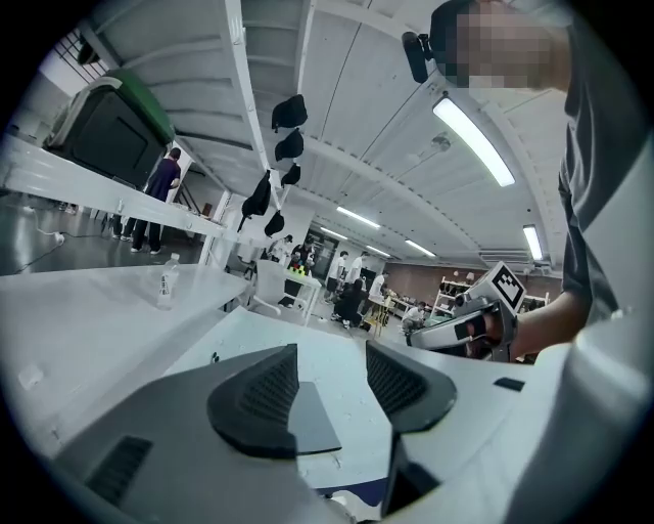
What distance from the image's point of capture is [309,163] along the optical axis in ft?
9.123

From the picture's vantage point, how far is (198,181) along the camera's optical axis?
3.394 meters

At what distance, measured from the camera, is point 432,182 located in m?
2.038

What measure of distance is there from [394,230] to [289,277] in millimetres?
3763

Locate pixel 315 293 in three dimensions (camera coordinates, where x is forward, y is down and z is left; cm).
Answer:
(217.1, 42.1, 19.4)

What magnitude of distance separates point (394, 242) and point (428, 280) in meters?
1.773

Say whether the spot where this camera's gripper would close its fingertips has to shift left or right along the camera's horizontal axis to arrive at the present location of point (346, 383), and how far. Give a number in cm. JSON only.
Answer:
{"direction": "right", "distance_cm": 5.6}

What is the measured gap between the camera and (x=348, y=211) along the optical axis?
353.9cm

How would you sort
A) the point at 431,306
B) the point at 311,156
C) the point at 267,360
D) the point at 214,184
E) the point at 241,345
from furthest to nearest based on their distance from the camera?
the point at 431,306, the point at 214,184, the point at 311,156, the point at 241,345, the point at 267,360

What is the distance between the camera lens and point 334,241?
459.2 centimetres

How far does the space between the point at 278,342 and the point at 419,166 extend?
2.685m

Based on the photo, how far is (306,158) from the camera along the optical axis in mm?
2643

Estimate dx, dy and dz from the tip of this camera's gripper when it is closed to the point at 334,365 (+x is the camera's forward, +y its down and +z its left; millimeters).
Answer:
(444, 358, -16)

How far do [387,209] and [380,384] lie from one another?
154.43 inches

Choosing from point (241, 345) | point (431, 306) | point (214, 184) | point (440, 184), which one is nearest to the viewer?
point (241, 345)

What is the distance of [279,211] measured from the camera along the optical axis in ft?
4.946

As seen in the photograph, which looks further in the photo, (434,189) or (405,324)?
(405,324)

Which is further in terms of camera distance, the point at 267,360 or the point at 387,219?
the point at 387,219

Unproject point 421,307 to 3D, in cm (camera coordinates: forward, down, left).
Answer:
(403.5, 128.3, -272.1)

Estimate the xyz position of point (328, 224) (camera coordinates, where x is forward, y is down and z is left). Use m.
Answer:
(4.522, -1.178, 0.008)

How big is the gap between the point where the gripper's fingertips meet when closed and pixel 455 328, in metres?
0.151

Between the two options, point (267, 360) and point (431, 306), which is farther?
point (431, 306)

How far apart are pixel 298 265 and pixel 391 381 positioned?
2.427m

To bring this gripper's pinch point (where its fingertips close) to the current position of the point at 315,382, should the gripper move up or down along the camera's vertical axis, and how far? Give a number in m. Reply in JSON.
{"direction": "down", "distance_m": 0.334}

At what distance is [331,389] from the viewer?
1.363 feet

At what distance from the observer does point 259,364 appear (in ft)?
0.211

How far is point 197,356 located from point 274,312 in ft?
3.123
